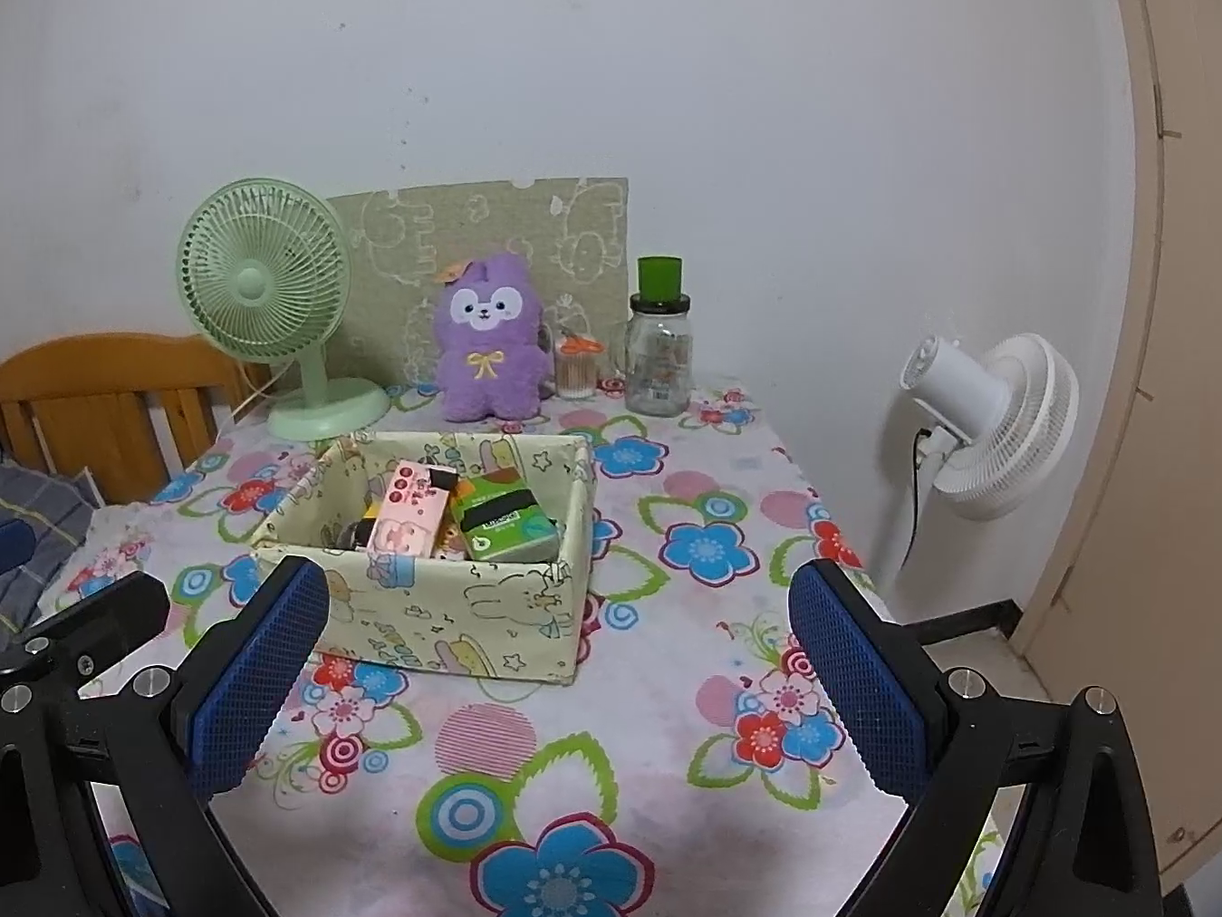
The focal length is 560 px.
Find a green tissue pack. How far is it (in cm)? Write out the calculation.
Location: (498, 516)
Opposite edges: (463, 538), (537, 504)
Apparent size = √((537 − 463)² + (538 − 504)²) = 81 px
Actual size ≈ 5.1 cm
Depth = focal length × actual size / apparent size = 560 × 5.1 / 81 = 35.3 cm
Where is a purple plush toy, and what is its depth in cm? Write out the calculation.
Location: (494, 369)
Opposite edges: (438, 338), (537, 335)
Apparent size = √((537 − 438)² + (338 − 335)²) = 99 px
Actual size ≈ 12.5 cm
Depth = focal length × actual size / apparent size = 560 × 12.5 / 99 = 70.7 cm
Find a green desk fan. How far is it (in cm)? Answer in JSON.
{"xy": [262, 263], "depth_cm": 52.0}
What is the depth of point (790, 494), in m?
0.492
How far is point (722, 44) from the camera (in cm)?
61.4
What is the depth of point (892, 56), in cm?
59.3
